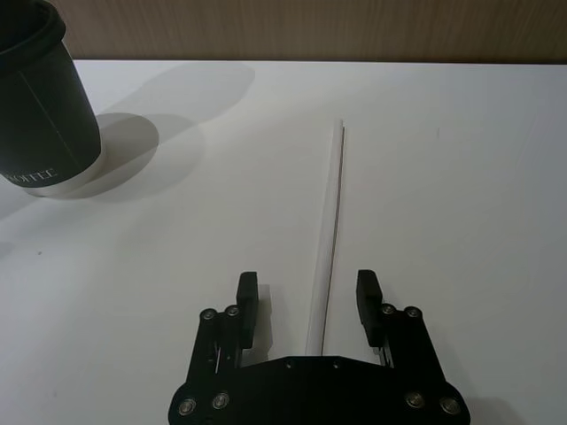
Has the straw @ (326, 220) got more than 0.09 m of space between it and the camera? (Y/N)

Y

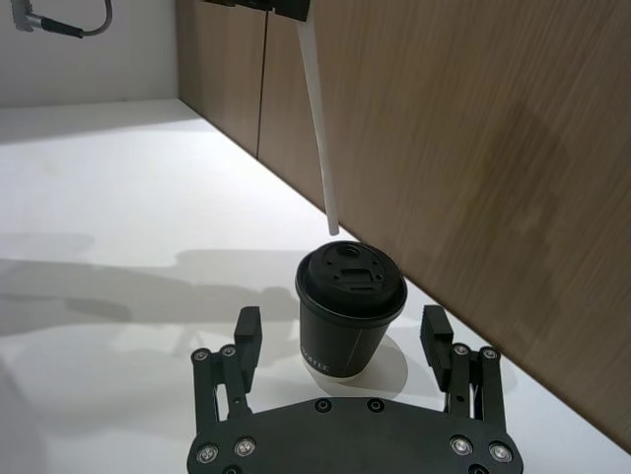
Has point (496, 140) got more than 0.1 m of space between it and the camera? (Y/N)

Y

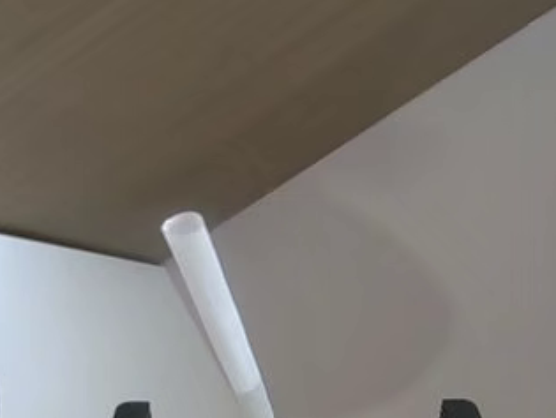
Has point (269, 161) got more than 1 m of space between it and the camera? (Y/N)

N

